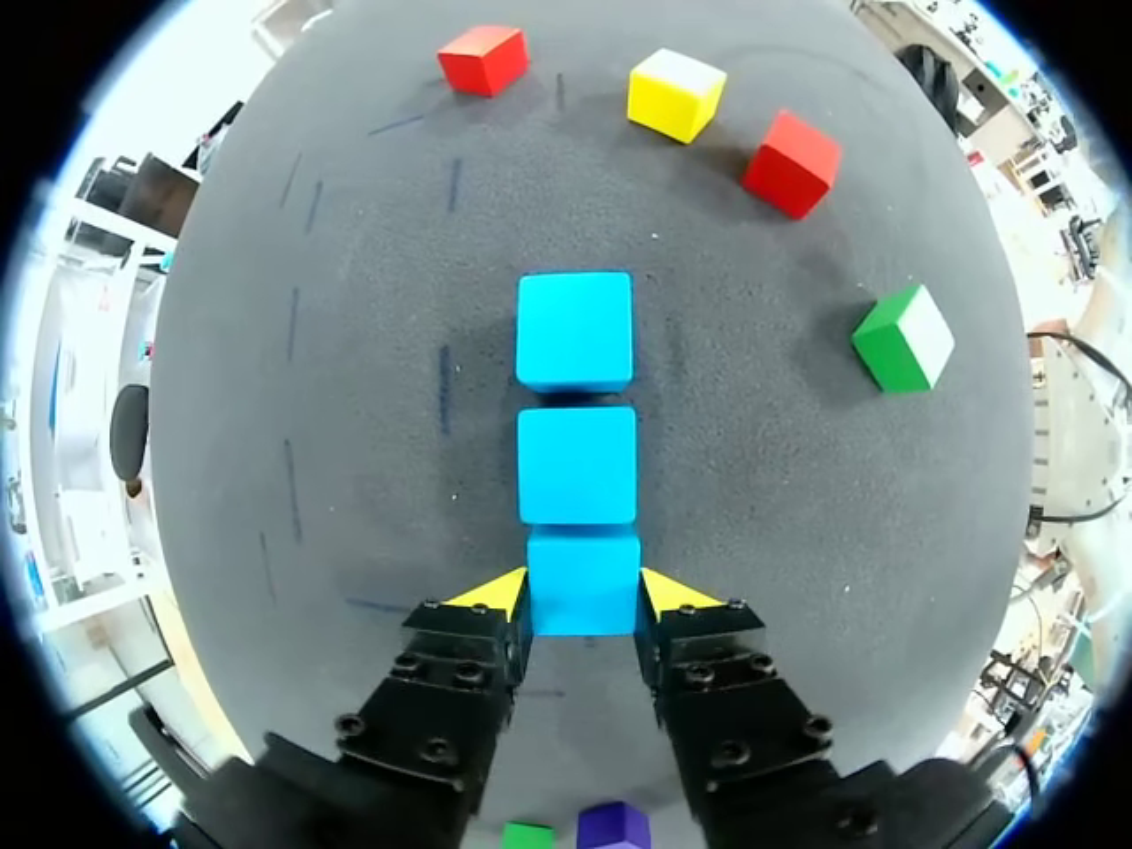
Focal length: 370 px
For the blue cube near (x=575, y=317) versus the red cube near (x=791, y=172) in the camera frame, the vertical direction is down.
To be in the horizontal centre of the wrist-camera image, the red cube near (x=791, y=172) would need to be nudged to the left.
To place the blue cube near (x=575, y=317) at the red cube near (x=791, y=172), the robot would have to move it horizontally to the right in the image.
